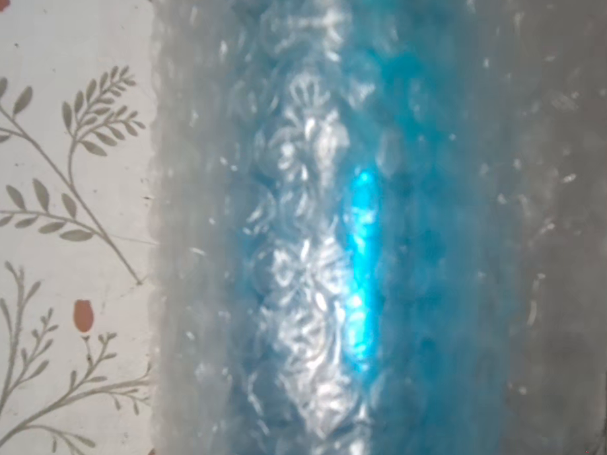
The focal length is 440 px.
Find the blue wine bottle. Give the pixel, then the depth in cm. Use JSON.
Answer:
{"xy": [357, 232], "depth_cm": 6.7}

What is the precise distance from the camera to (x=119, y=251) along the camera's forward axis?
134 mm

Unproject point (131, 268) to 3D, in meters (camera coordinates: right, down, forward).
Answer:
(-0.048, 0.012, 0.134)

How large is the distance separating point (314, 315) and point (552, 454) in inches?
4.37

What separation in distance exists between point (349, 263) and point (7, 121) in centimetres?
11.8

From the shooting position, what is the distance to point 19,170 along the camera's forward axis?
5.39 inches

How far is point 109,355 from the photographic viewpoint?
0.429 feet

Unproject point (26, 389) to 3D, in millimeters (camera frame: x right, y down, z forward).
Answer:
(-76, 43, 129)

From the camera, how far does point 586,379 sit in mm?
129

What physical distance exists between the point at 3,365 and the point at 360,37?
126mm

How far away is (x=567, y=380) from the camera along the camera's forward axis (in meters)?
0.128

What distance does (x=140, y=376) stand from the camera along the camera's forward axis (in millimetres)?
130

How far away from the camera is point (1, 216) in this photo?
0.135 m

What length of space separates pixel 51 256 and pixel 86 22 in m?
0.063

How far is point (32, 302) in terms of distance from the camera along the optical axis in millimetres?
132
